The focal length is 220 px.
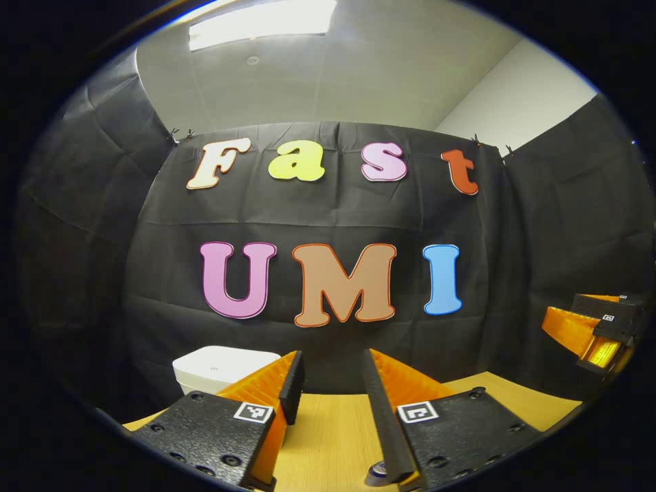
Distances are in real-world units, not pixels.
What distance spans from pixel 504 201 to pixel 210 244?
1183mm

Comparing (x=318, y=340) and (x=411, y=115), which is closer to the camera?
(x=318, y=340)

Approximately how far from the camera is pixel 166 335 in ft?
2.01

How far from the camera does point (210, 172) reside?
78.3cm

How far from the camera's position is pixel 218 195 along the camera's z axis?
74.6 cm

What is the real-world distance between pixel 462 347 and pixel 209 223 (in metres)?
1.07

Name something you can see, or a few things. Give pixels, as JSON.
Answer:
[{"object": "white desktop bin", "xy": [223, 369]}, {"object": "wooden table", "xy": [329, 431]}]

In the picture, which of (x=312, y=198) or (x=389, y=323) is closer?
(x=389, y=323)

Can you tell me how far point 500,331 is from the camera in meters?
0.55

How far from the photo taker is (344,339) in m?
0.64

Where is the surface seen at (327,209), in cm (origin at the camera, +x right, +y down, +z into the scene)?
(-0.2, -14.2, 73.0)

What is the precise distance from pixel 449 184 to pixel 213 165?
100.4 centimetres

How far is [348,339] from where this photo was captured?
63.8 cm

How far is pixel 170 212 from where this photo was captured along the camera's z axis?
0.72 metres

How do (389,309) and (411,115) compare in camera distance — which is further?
(411,115)

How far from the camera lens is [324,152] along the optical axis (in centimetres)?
79.9

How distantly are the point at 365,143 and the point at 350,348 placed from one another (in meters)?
0.89

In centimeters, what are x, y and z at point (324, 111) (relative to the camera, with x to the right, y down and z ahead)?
(-4.7, -157.4, 181.6)
